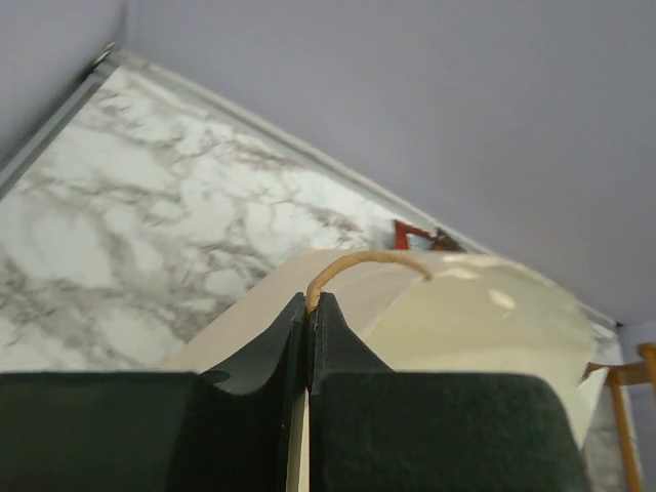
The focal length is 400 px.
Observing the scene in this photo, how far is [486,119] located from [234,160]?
373 mm

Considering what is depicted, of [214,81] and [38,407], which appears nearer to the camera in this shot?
[38,407]

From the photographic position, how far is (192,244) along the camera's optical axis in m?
0.52

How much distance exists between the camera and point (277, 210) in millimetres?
603

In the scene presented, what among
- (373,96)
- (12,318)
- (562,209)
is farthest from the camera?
(562,209)

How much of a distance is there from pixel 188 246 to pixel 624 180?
25.24 inches

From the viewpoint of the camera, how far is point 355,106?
60.4 cm

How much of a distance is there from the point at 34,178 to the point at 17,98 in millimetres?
88

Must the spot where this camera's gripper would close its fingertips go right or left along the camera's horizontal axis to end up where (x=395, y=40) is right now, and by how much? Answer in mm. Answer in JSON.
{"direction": "right", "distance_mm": 88}

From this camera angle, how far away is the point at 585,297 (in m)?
0.87

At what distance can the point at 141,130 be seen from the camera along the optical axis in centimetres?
55.5

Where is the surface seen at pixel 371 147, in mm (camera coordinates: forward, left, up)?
(662, -65, 172)

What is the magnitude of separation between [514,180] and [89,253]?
0.62m

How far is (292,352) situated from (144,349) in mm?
414

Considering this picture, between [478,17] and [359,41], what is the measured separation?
0.15 metres

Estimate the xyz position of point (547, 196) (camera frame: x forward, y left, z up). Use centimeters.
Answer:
(66.0, -35.8, 9.1)

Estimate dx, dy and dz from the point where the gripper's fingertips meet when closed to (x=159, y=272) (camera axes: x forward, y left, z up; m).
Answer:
(0.338, 0.203, -0.007)

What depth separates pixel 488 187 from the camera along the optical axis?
2.215ft

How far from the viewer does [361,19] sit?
496mm

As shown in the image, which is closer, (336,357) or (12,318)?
(336,357)

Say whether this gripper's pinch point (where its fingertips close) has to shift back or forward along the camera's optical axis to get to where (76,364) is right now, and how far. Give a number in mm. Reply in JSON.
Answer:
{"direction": "forward", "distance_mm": 261}

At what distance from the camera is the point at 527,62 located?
490mm

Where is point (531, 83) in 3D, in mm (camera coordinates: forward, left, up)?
(511, -256, 216)

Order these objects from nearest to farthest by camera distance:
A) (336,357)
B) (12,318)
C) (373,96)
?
(336,357) < (12,318) < (373,96)

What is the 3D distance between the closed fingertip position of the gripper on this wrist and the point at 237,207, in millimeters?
451

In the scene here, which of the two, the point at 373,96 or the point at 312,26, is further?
the point at 373,96

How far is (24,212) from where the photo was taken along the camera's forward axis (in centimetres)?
44.4
